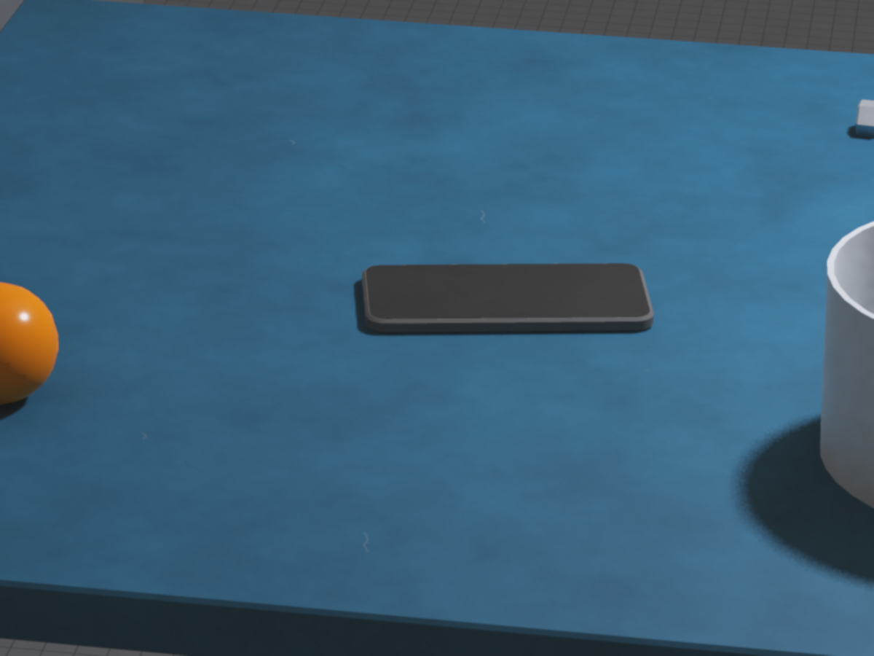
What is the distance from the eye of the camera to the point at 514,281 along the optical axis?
6.154 ft

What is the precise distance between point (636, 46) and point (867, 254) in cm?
51.4

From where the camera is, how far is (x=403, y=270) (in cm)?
188.7

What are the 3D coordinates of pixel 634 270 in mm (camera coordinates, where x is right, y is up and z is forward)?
(104, 31, 1892)

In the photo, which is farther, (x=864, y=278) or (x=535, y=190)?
(x=535, y=190)

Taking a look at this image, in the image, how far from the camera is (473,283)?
73.75 inches

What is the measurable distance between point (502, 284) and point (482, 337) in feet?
0.162

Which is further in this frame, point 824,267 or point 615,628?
point 824,267

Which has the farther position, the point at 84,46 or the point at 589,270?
the point at 84,46

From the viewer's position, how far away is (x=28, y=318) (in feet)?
5.668

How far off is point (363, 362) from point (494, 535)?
0.192 m

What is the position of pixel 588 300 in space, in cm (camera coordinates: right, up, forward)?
(7.8, 1.4, 185.6)

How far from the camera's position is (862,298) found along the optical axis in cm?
174.3

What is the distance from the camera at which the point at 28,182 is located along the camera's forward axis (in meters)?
2.007

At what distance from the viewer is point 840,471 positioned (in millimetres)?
1687

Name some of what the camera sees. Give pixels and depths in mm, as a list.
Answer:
- phone (505, 298): 1856 mm

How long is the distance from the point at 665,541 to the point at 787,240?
358 mm

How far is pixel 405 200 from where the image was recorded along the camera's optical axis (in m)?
1.994
